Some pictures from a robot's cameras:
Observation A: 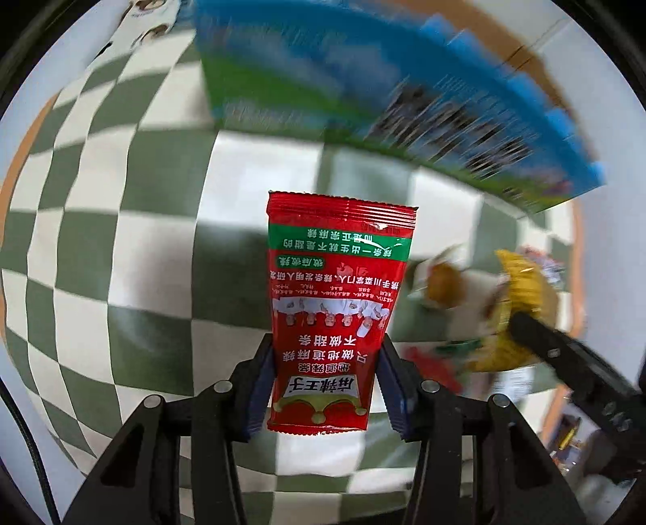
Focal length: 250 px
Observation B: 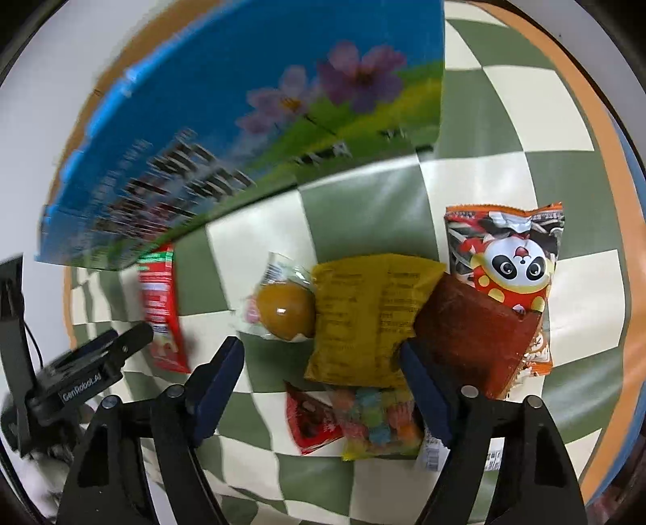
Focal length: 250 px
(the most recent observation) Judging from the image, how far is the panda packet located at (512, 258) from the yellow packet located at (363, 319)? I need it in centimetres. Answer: ~9.5cm
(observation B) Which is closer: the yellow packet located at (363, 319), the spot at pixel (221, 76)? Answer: The spot at pixel (221, 76) is nearer.
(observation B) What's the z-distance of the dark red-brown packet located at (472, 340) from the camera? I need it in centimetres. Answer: 12.2cm or so.
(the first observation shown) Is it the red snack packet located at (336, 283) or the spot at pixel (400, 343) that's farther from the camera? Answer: It would be the spot at pixel (400, 343).
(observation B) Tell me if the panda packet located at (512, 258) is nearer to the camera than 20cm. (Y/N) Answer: Y
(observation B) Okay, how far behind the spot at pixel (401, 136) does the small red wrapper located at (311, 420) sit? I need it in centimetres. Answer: 4.2cm, approximately.
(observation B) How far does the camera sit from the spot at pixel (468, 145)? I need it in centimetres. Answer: Roughly 12.8cm.
